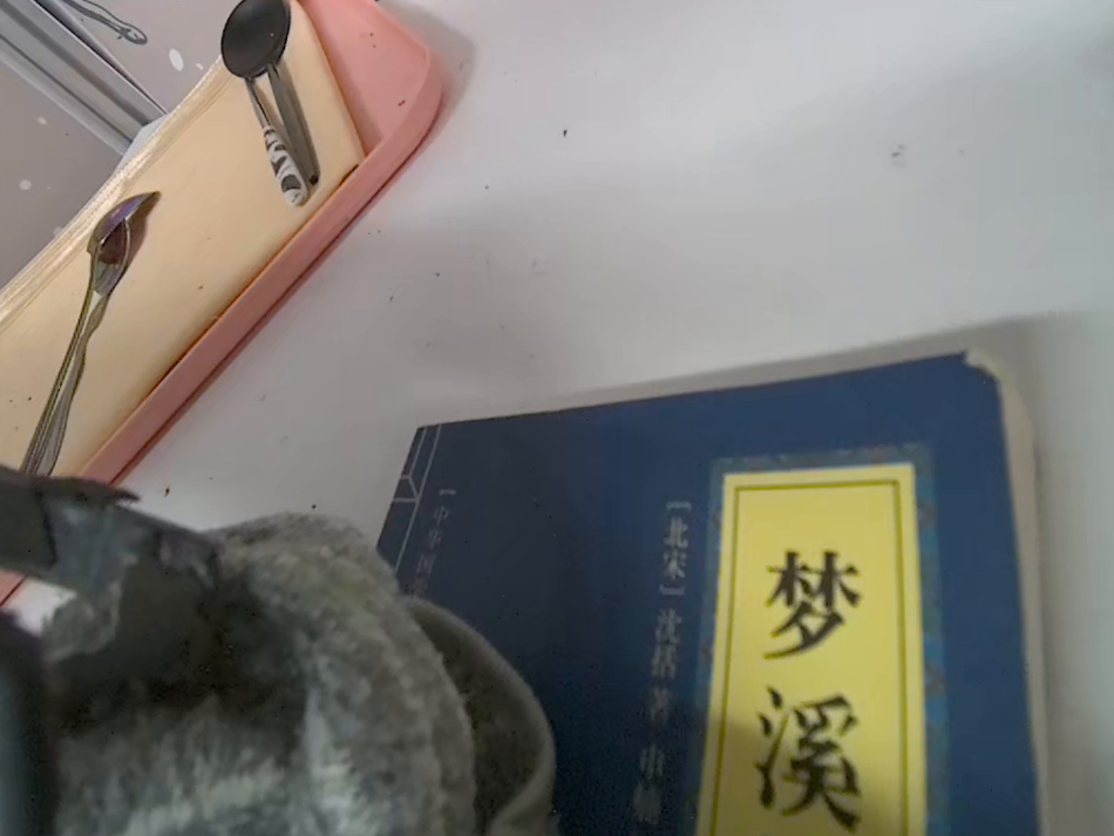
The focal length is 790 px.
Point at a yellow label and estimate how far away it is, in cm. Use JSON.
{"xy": [799, 733], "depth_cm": 9.4}
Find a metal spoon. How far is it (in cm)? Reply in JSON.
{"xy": [119, 235], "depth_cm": 41.2}
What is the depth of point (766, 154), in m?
0.170
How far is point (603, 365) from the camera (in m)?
0.163
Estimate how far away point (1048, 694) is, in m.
0.086
